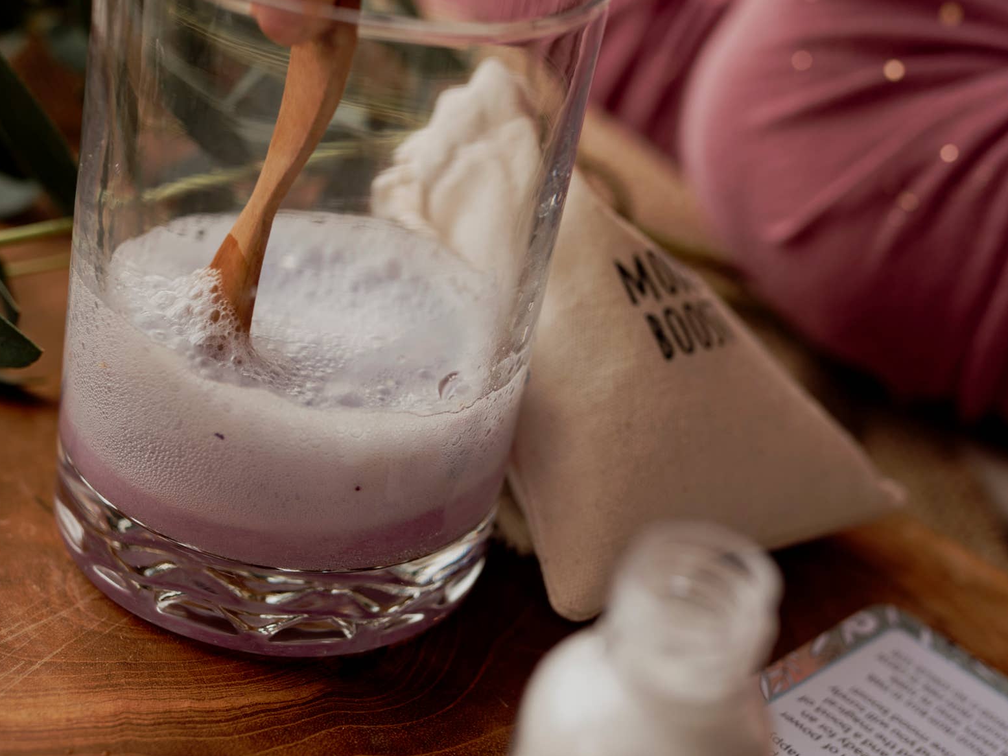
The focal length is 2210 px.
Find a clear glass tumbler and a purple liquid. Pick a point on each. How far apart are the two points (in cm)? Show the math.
Clear glass tumbler: at (351, 266), depth: about 38.0 cm
Purple liquid: at (295, 408), depth: about 33.7 cm
Offset across the image: about 2.4 cm
Depth offset = 38.0 - 33.7 = 4.3 cm
Straight-line distance = sqrt(offset across the image^2 + depth offset^2) = sqrt(2.4^2 + 4.3^2) = 4.9 cm
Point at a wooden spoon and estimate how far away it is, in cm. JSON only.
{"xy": [288, 148], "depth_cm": 33.9}
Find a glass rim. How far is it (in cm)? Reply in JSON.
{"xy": [336, 13], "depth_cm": 30.9}
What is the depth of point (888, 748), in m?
0.377
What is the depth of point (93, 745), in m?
0.342
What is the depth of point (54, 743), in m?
0.341
